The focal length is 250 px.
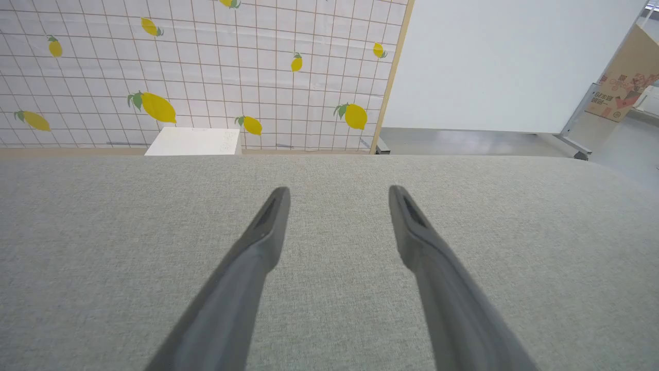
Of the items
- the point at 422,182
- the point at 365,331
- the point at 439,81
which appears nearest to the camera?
the point at 365,331

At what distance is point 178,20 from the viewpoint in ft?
1.963

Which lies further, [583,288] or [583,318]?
[583,288]

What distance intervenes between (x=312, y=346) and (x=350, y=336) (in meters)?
0.025

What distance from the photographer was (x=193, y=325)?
0.180ft

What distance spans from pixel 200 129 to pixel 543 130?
166.6cm

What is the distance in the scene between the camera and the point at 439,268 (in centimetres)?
6.7

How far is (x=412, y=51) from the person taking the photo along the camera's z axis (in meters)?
0.935

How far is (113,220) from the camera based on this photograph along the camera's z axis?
0.673ft

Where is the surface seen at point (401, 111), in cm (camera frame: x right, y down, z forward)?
(31.7, -27.9, 108.3)

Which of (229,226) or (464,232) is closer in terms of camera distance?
(229,226)

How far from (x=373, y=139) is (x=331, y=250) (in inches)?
29.88

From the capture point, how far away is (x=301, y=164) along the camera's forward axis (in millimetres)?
315

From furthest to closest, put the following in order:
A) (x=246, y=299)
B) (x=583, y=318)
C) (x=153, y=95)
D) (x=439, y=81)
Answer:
(x=439, y=81), (x=153, y=95), (x=583, y=318), (x=246, y=299)

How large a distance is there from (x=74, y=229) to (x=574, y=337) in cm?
39.2

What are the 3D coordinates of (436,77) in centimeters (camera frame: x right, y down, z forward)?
(44.3, -40.3, 101.9)

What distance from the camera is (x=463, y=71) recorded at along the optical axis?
1026 mm

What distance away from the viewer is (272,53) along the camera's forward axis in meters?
0.686

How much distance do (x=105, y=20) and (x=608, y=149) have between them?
238.3cm

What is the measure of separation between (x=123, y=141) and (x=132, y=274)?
0.792 meters

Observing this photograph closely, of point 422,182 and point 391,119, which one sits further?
point 391,119

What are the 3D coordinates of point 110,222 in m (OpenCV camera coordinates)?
(-0.182, 0.040, 0.203)

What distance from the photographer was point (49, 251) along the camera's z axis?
6.90 inches
